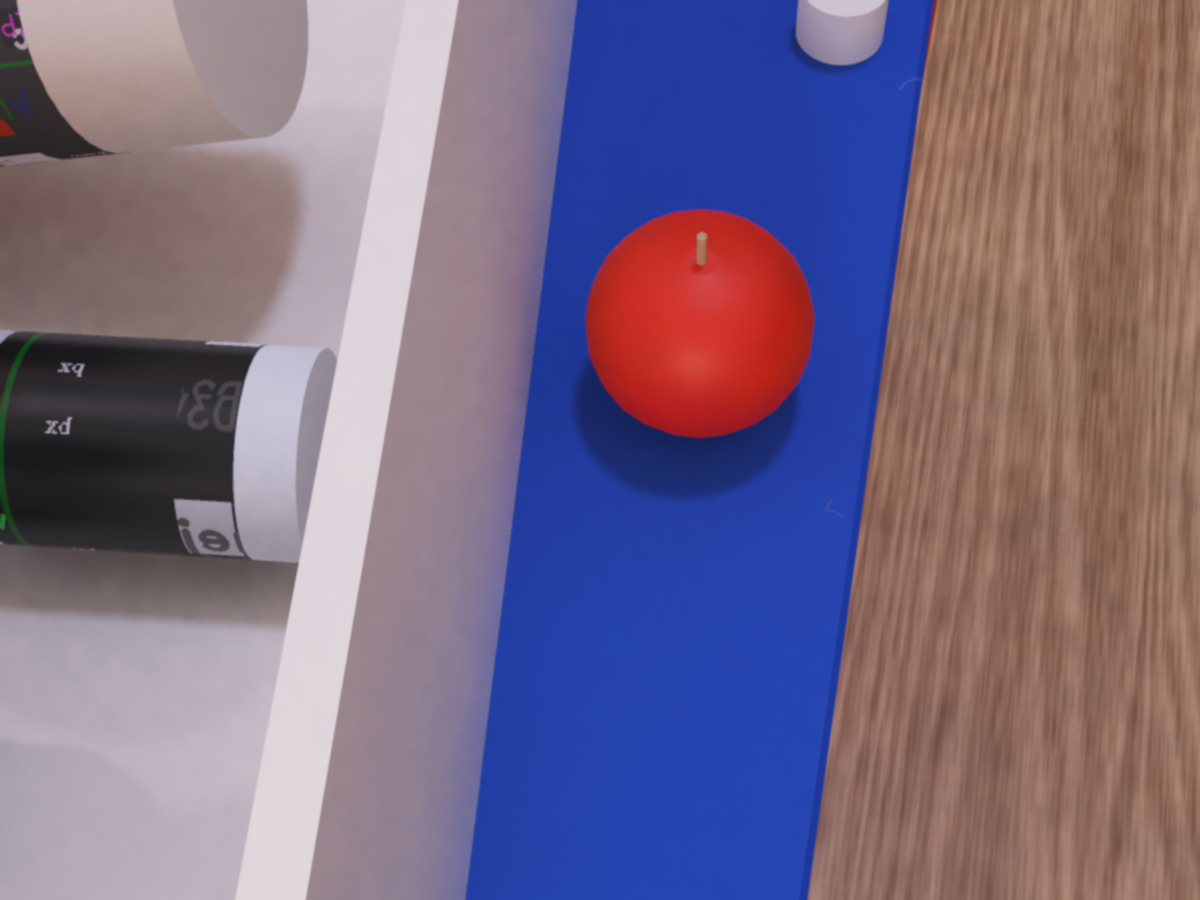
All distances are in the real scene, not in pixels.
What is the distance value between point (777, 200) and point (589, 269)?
0.197ft

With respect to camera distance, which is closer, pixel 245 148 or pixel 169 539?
pixel 169 539

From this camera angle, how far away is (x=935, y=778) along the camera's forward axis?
108.8 centimetres

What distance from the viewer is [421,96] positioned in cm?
32.8

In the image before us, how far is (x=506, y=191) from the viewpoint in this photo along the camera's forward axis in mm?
426

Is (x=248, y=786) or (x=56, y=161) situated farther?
(x=56, y=161)

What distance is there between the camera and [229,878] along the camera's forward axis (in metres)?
0.426

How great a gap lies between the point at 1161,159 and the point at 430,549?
3.610 feet

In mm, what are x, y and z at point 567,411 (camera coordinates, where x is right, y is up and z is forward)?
(-9, 11, 493)

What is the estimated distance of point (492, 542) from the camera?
438mm

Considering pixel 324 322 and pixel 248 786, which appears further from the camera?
pixel 324 322

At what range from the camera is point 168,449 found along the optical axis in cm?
42.8

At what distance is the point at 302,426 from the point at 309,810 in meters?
0.182

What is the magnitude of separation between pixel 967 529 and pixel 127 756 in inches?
32.01

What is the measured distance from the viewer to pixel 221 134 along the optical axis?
17.54 inches

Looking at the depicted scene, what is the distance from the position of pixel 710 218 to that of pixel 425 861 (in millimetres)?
185

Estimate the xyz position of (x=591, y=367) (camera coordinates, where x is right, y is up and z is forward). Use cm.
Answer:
(-0.2, 2.3, 50.0)

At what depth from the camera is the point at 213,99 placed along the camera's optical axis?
43.0 cm

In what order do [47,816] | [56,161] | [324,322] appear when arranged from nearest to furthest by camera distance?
[47,816], [324,322], [56,161]

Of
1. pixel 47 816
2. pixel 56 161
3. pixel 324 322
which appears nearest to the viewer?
pixel 47 816

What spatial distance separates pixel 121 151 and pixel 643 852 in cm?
22.0

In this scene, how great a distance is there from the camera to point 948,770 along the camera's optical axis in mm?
1090

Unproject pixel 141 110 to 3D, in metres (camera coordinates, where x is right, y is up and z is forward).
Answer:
(-0.111, 0.082, 0.435)
